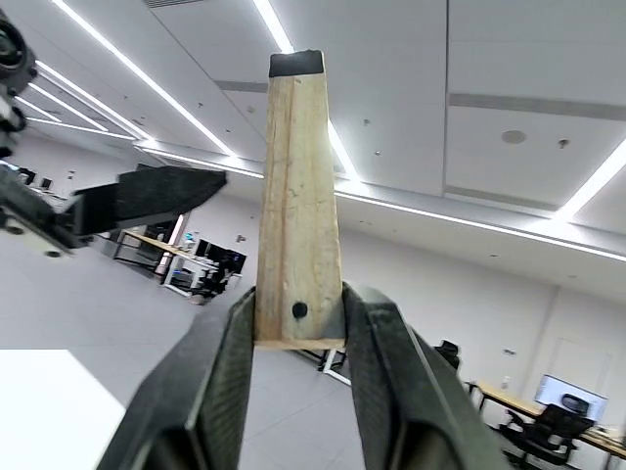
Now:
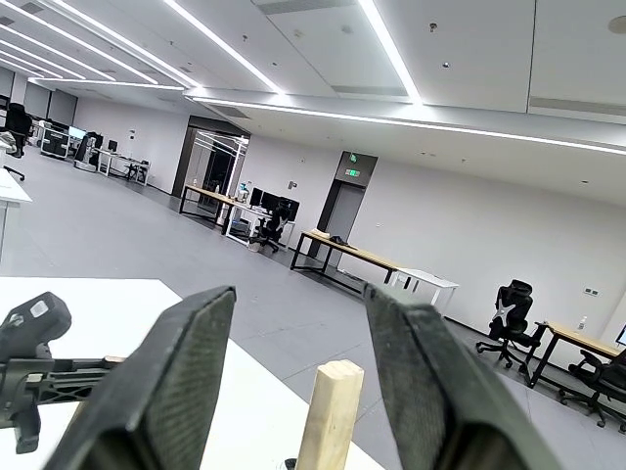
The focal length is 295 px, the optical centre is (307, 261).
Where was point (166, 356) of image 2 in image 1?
on the gripper
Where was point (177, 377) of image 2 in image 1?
on the gripper
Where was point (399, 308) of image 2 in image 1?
on the gripper
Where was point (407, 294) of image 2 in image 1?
on the gripper
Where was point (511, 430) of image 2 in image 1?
on the gripper
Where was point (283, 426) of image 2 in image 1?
out of view
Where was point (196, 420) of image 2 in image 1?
on the gripper
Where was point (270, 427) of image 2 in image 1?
out of view
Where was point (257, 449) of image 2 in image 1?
out of view
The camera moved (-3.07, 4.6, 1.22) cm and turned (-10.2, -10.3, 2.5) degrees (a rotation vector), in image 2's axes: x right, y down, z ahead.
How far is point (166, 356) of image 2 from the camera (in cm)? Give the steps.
Match in image 1: it moves with the camera, so can't triangulate
Depth by eye ≈ 6.3 cm
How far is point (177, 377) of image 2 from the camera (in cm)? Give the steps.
Match in image 1: it moves with the camera, so can't triangulate
Depth by eye ≈ 6.4 cm
